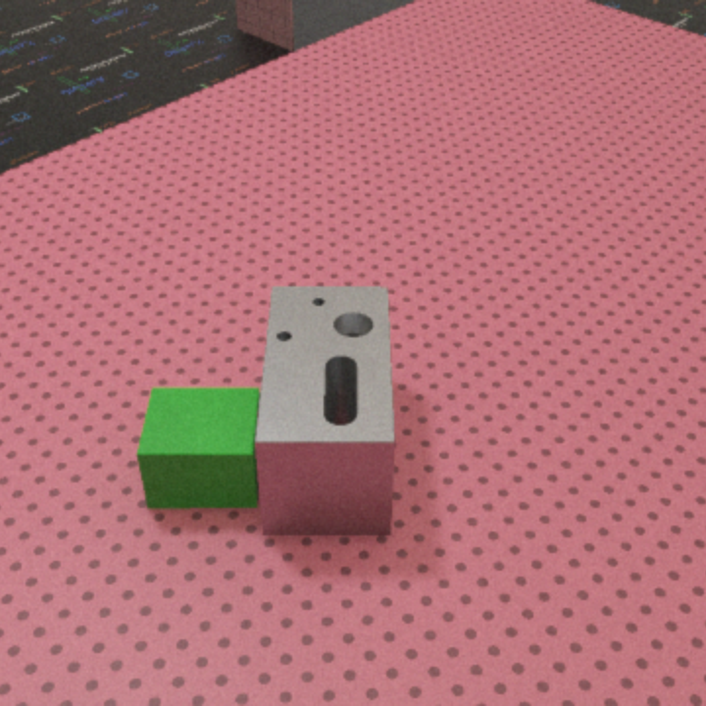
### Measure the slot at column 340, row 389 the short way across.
1.9 centimetres

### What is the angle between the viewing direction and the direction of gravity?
50 degrees

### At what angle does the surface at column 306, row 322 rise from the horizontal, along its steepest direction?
0 degrees

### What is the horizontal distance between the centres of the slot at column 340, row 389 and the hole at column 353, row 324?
5.9 centimetres

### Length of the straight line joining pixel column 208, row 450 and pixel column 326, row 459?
7.4 centimetres

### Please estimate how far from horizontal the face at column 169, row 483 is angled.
90 degrees

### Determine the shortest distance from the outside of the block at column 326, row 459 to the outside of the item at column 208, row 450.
0.5 centimetres

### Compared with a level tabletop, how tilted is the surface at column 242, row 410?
0 degrees

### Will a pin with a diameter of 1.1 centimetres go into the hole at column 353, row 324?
yes

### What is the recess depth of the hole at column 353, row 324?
1.7 centimetres

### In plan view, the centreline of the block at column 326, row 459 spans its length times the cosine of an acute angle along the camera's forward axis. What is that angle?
0 degrees

